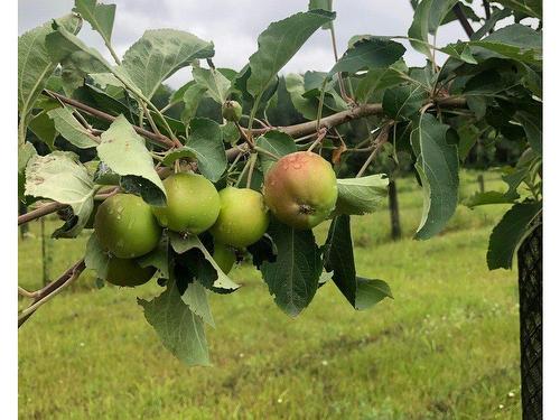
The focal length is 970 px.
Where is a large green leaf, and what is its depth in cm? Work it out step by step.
Position in the image: (37, 64)
Endpoints: (19, 140), (62, 17)
Span in pixels = √((62 - 19)² + (140 - 17)²) = 130 px
Actual span ≈ 10.3 cm
Distance = focal length · actual span / span in pixels = 970 · 10.3 / 130 = 76.9 cm
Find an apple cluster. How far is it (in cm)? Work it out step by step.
Position in the image: (213, 214)
Endpoints: (99, 241), (334, 183)
Span in pixels = √((334 - 99)² + (241 - 183)²) = 242 px
Actual span ≈ 18.8 cm
Distance = focal length · actual span / span in pixels = 970 · 18.8 / 242 = 75.4 cm
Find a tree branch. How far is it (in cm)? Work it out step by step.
Position in the image: (111, 119)
Endpoints: (43, 91), (174, 146)
Span in pixels = √((174 - 43)² + (146 - 91)²) = 142 px
Actual span ≈ 11.5 cm
Distance = focal length · actual span / span in pixels = 970 · 11.5 / 142 = 78.6 cm
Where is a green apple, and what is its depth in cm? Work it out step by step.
Position in the image: (300, 189)
Endpoints: (299, 151), (301, 229)
Span in pixels = √((301 - 299)² + (229 - 151)²) = 78 px
Actual span ≈ 6.0 cm
Distance = focal length · actual span / span in pixels = 970 · 6.0 / 78 = 74.6 cm
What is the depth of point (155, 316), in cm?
80.9
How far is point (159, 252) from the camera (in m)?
0.755
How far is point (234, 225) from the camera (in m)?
0.755
